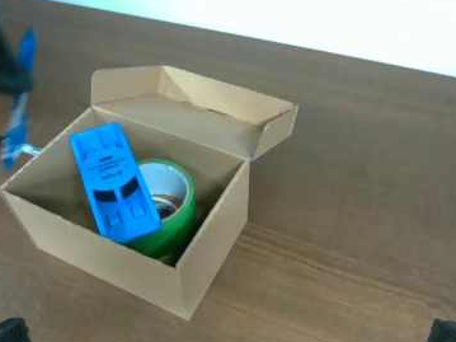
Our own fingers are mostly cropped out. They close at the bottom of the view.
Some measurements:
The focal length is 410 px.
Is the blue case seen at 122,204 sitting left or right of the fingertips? left
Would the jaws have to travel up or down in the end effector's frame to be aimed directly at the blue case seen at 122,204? down
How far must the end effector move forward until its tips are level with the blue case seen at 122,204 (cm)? 26.3
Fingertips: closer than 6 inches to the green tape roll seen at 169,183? No.
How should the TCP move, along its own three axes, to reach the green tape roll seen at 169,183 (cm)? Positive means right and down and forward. (-6.8, 10.4, 32.1)
